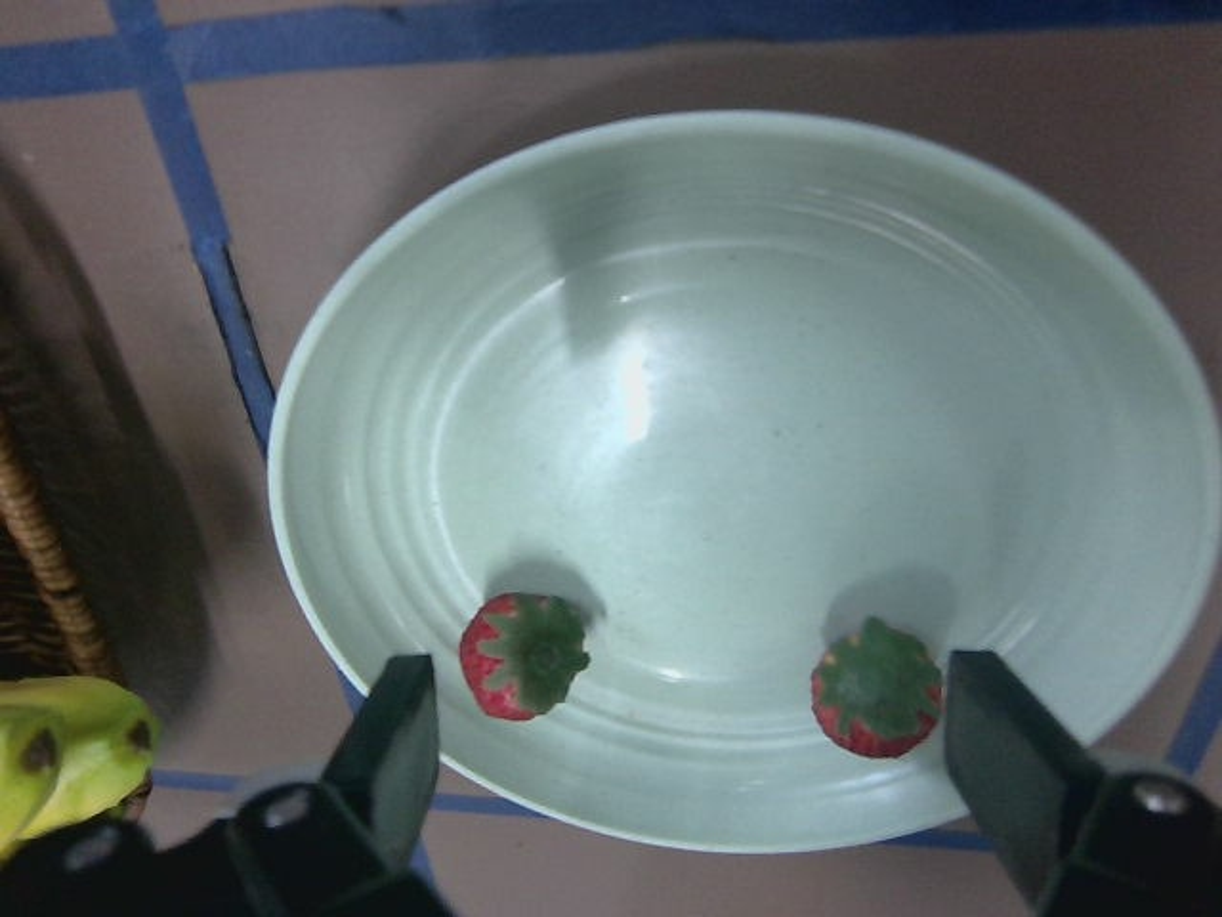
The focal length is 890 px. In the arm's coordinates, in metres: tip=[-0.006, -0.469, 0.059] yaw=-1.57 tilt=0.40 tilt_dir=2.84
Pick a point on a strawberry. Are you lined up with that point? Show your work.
Strawberry: at (520, 648)
Where the gripper would land: (709, 495)
Offset right in the picture ~ -0.042 m
Offset up in the picture ~ -0.035 m
Picture right, in the arm's axes = (cos(yaw), sin(yaw)) = (cos(-1.57), sin(-1.57)) = (0.001, -1.000)
Picture up, in the arm's axes = (-sin(yaw), cos(yaw)) = (1.000, 0.001)
Move = offset right * picture right + offset up * picture up = -0.042 * (0.001, -1.000) + (-0.035) * (1.000, 0.001) = (-0.035, 0.042) m
Goal = tip + move = (-0.006, -0.469) + (-0.035, 0.042) = (-0.041, -0.427) m
Length of the move = sqrt((-0.035)**2 + 0.042**2) = 0.055 m
Lined up (within 0.02 m)? 0.055 >= 0.02, so no
